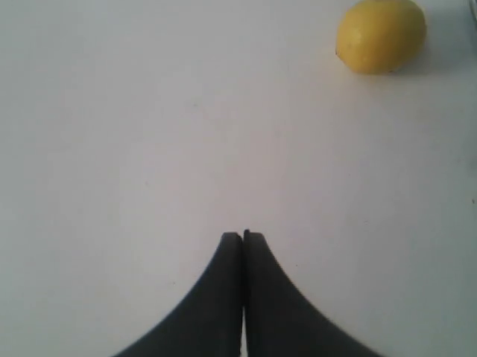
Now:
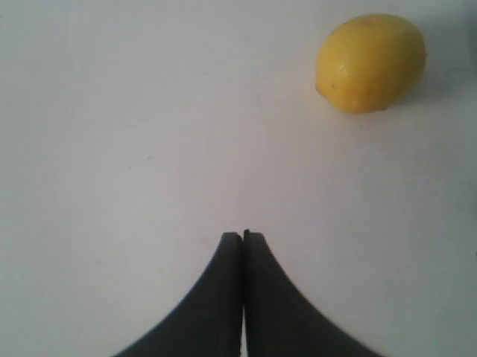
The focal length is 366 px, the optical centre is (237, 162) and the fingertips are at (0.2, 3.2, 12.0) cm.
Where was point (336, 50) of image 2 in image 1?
[352, 17]
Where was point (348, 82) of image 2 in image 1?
[360, 41]
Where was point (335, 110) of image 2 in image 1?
[352, 73]
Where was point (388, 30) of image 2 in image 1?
[395, 3]
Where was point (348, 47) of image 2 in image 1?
[362, 14]
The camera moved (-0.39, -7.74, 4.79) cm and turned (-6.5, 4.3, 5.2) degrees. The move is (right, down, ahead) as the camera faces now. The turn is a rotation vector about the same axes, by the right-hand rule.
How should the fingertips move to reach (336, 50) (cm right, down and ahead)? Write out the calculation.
Match in image 1: (352, 17)
Lens distortion: small
With the camera's turn undone = (352, 17) rotated by (6.5, -4.3, -5.2) degrees = (312, -39)
Disparity in y = -39 - 50 = -89 px
Pixels from centre = -39 - 162 = -201 px
Depth = (focal length * move down - pixels from centre * move ahead) / disparity = (366 * (-7.74) - (-201) * 4.79) / (-89) = (-2832.84 - (-962.79)) / (-89) = -1870.05 / (-89) = 21.0 cm
Right of the camera = (x - centre x) * depth / focal length = (336 - 237) * 21.0 / 366 = 5.7 cm
Down from the camera = (y - centre y) * depth / focal length = (50 - 162) * 21.0 / 366 = -6.4 cm
From the fingertips = (right, down, depth) - fingertips = (5.7, -6.4, 21.0) - (0.2, 3.2, 12.0) = (5.5, -9.6, 9.0) cm
Between the fingers? no
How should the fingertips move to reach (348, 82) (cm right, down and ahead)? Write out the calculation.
Match in image 1: (360, 41)
Lens distortion: small
With the camera's turn undone = (360, 41) rotated by (6.5, -4.3, -5.2) degrees = (322, -14)
Disparity in y = -14 - 82 = -96 px
Pixels from centre = -14 - 162 = -176 px
Depth = (focal length * move down - pixels from centre * move ahead) / disparity = (366 * (-7.74) - (-176) * 4.79) / (-96) = (-2832.84 - (-843.04)) / (-96) = -1989.8 / (-96) = 20.7 cm
Right of the camera = (x - centre x) * depth / focal length = (348 - 237) * 20.7 / 366 = 6.3 cm
Down from the camera = (y - centre y) * depth / focal length = (82 - 162) * 20.7 / 366 = -4.5 cm
From the fingertips = (right, down, depth) - fingertips = (6.3, -4.5, 20.7) - (0.2, 3.2, 12.0) = (6.1, -7.7, 8.7) cm
Between the fingers? no
